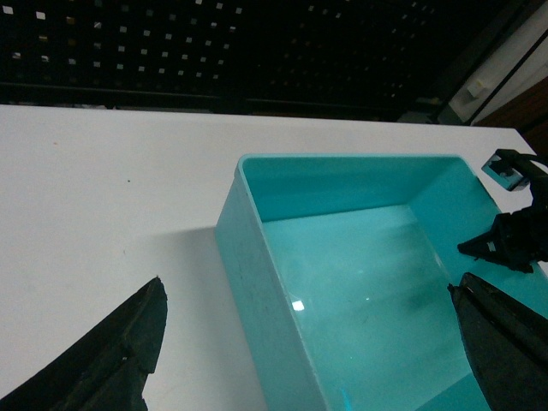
Checking the point at (186,168) against the white counter located at (102,189), the one with less depth is the white counter located at (102,189).
The distance from the point at (186,247) to the white counter located at (102,189) is 0.096m.
The estimated distance from the point at (186,168) to the point at (229,389) is 0.227m.
Depth-wise, of the point at (94,223) and the point at (224,152), the nearer is the point at (94,223).
